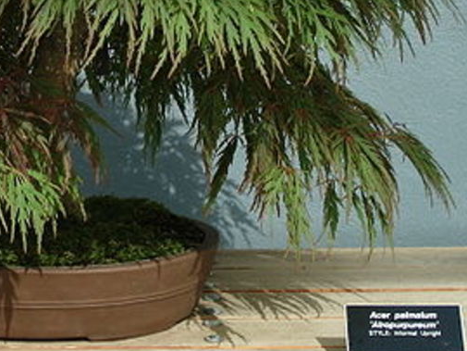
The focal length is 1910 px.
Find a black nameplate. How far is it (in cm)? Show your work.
Pixel: (403, 331)
Edges: (345, 330), (463, 332)
Size in pixels = √((463 − 345)² + (332 − 330)²) = 118 px
Real size ≈ 13.6 cm
Depth = focal length × real size ÷ size in pixels = 1910 × 13.6 ÷ 118 = 220.1 cm
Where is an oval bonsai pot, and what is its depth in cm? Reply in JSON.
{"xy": [48, 295], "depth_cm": 227.4}
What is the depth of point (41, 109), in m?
2.247
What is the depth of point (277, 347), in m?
2.288
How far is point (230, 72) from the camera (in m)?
2.247
